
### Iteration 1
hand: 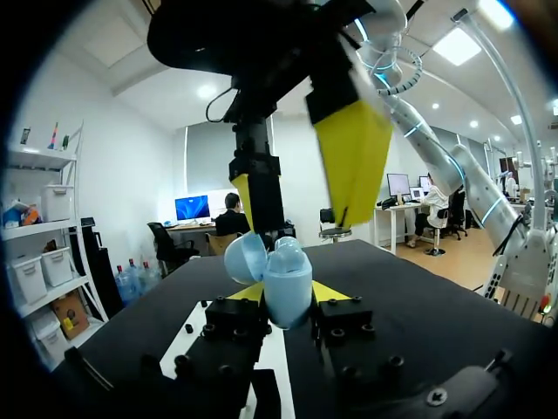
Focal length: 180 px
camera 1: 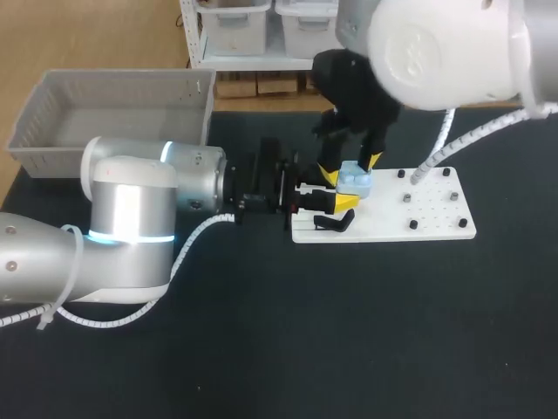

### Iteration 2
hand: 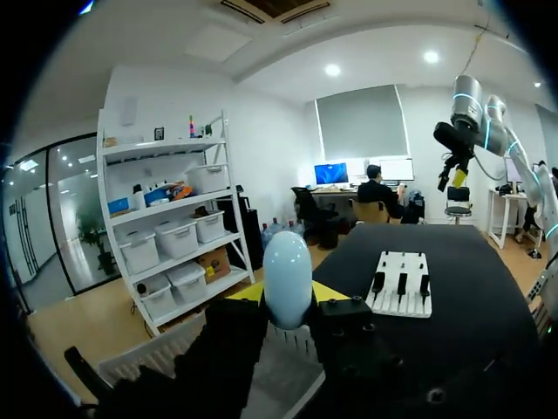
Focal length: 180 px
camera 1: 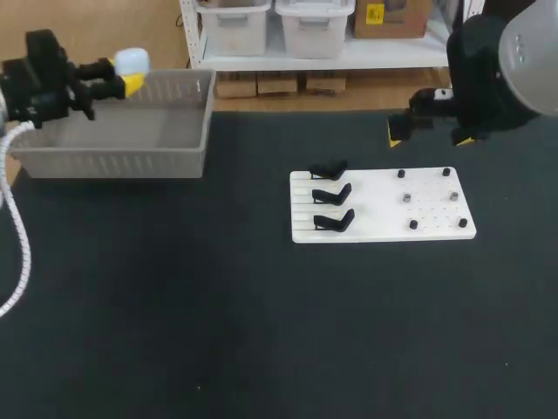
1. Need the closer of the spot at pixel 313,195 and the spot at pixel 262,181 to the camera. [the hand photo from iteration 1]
the spot at pixel 262,181
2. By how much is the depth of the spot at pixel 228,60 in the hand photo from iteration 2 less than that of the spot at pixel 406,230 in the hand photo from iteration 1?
1.23 m
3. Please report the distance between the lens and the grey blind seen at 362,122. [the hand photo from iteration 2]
2.73 m
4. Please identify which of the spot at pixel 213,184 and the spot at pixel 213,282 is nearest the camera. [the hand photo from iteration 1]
the spot at pixel 213,282
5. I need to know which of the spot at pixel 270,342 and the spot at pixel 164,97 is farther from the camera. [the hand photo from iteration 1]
the spot at pixel 164,97
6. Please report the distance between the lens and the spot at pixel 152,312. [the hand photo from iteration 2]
1.00 m
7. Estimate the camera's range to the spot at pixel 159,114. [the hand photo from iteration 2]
1.36 m
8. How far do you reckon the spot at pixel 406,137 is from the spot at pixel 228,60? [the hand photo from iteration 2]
2.79 m
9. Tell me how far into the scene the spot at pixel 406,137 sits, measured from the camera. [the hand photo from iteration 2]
2.30 m
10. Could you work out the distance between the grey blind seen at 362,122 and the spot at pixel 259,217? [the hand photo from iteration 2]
2.36 m
